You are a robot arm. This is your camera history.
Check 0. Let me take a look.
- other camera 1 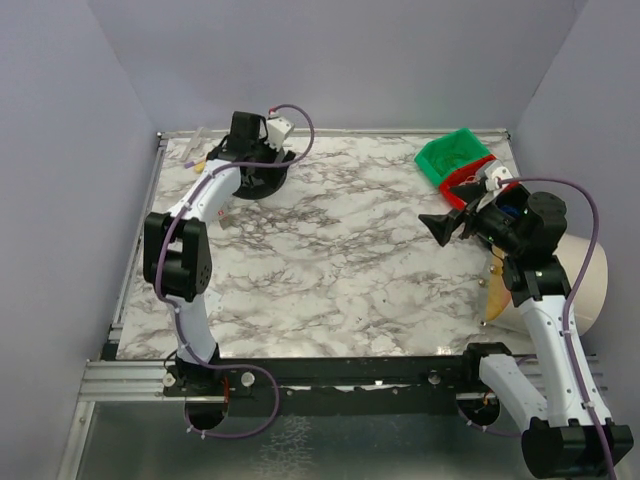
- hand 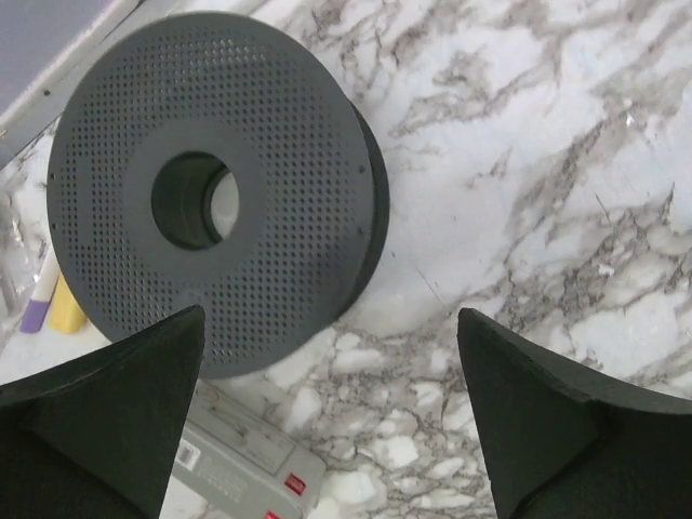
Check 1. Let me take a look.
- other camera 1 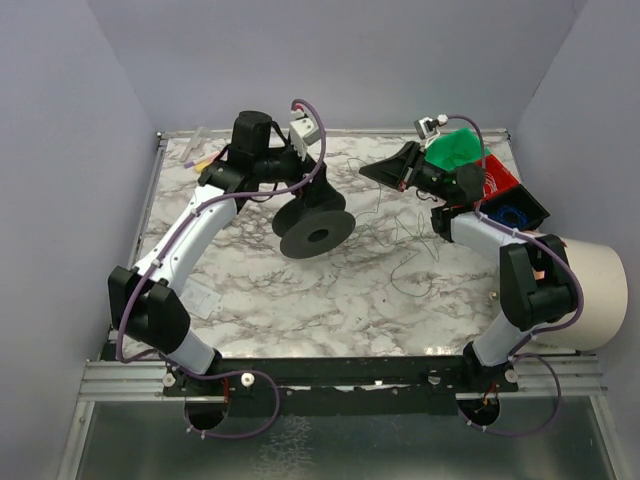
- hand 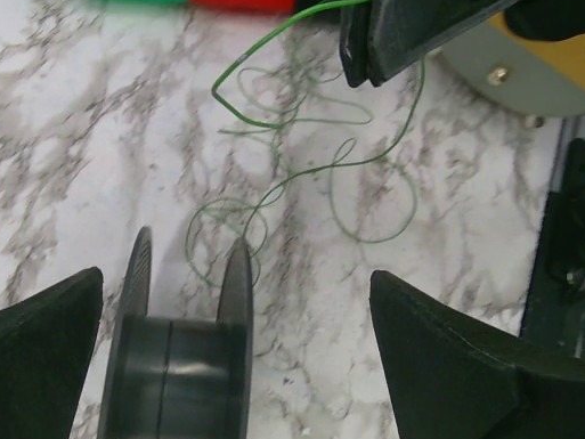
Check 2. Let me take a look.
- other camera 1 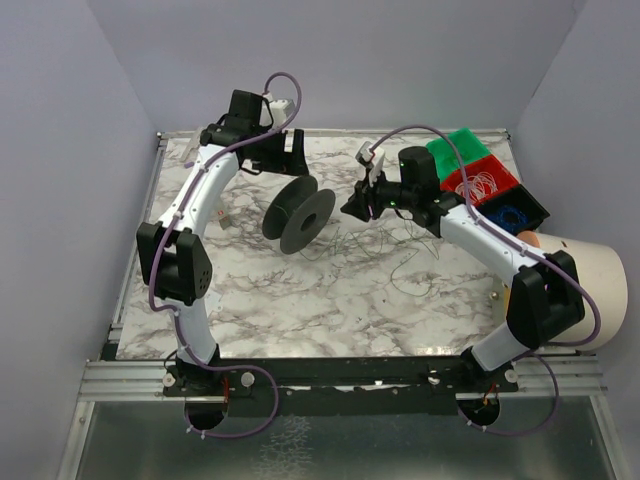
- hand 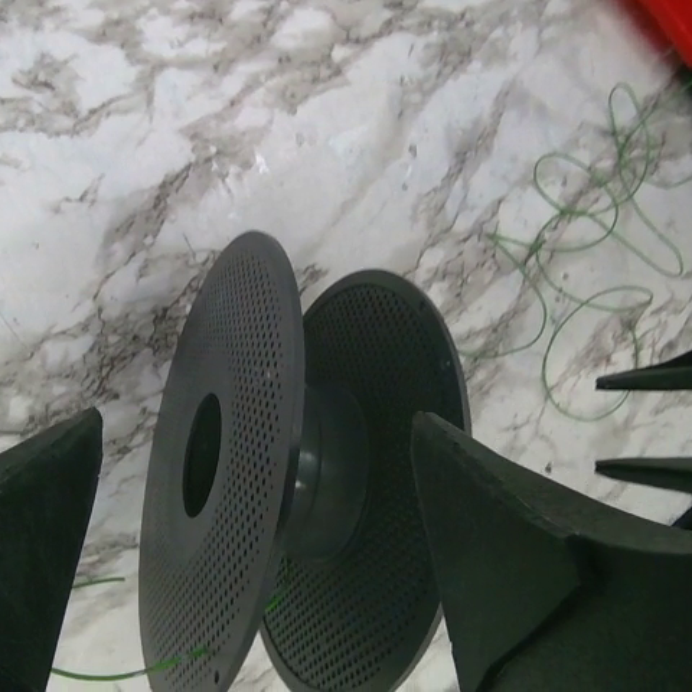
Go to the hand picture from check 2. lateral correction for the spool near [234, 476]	Left 0.010m.
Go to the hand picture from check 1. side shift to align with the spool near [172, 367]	Left 0.043m.
